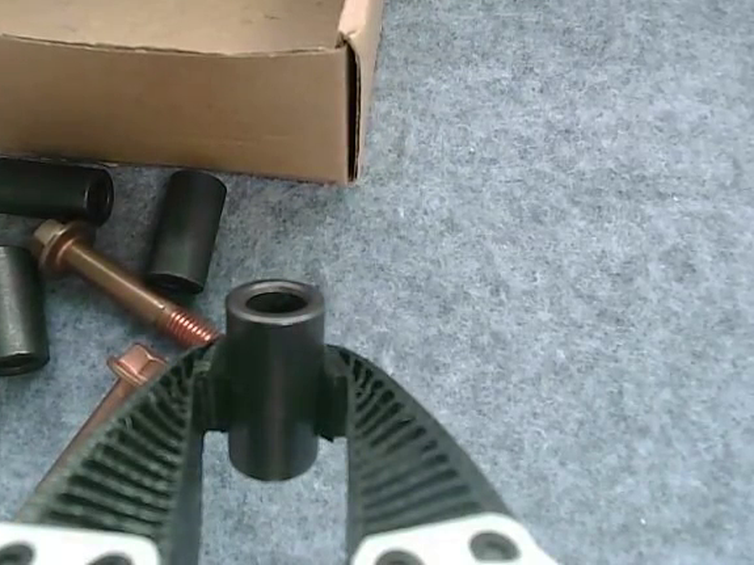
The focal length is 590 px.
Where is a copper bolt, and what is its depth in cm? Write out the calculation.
Pixel: (62, 247)
Edge pixels: (36, 232), (213, 326)
Span in the image = √((213 − 36)² + (326 − 232)²) = 200 px
Real span ≈ 5.9 cm
Distance from the camera = focal length × real span / span in the image = 590 × 5.9 / 200 = 17.4 cm
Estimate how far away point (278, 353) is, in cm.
10.6
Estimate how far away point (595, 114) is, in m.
0.201
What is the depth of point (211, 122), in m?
0.161
